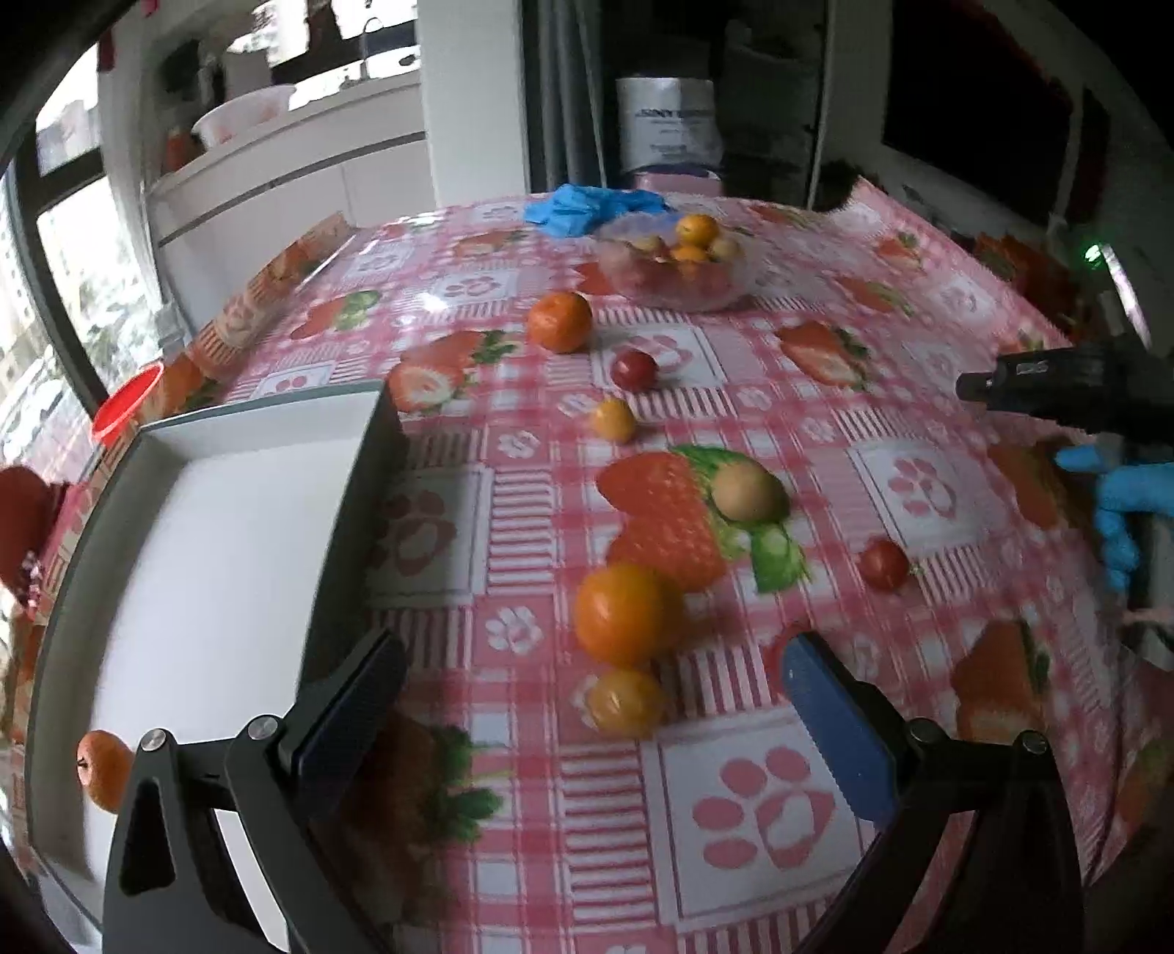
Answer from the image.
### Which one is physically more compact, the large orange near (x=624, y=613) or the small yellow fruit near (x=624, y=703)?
The small yellow fruit

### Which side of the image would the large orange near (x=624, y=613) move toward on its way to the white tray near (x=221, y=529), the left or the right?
Left

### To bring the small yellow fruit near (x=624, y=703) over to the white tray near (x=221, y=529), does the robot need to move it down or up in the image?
Up

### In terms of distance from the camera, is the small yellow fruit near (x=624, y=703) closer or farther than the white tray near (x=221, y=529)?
Closer

